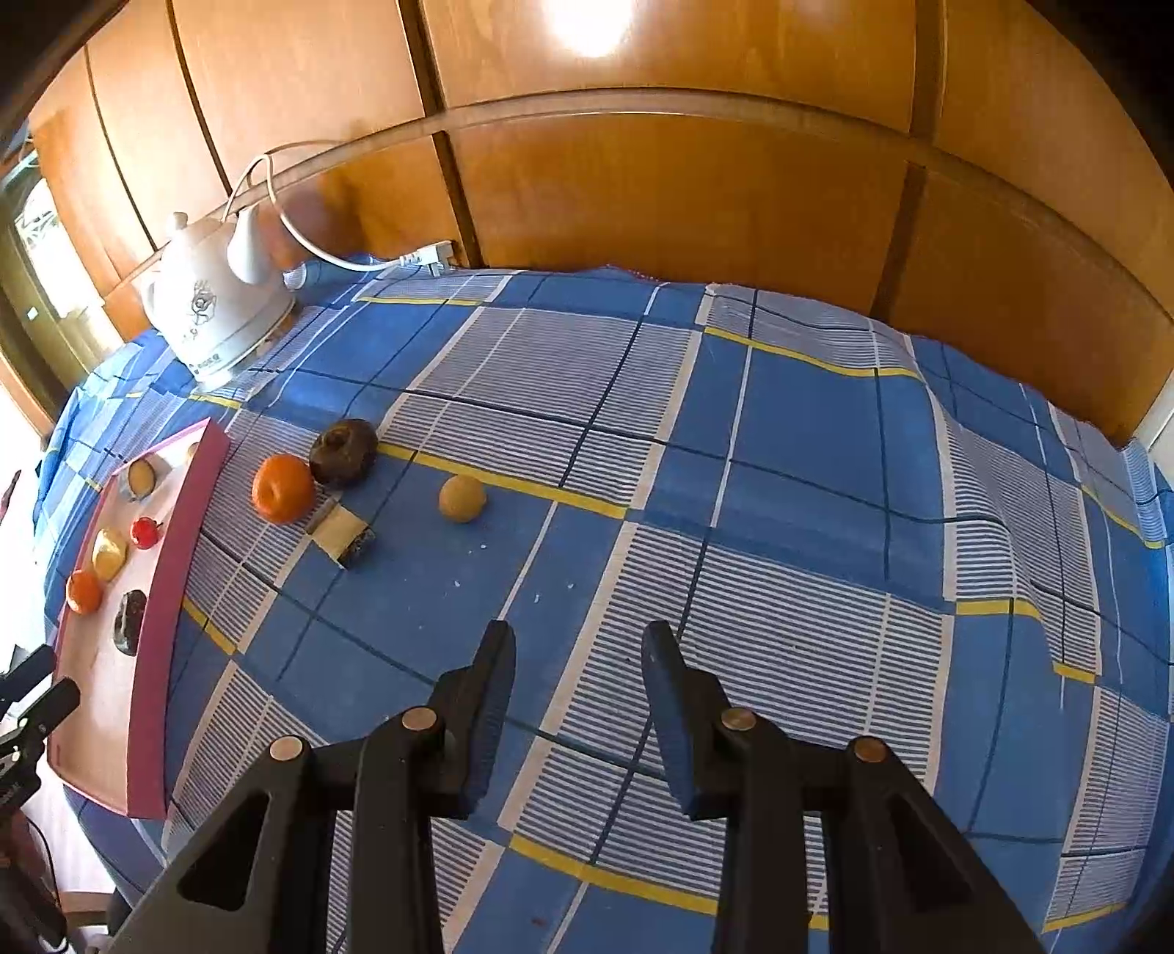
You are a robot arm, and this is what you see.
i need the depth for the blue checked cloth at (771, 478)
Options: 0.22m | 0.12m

0.22m

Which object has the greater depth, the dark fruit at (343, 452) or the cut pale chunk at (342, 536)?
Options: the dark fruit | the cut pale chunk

the dark fruit

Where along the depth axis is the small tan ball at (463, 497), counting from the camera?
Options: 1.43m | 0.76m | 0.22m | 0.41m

0.22m

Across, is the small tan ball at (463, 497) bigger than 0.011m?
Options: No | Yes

Yes

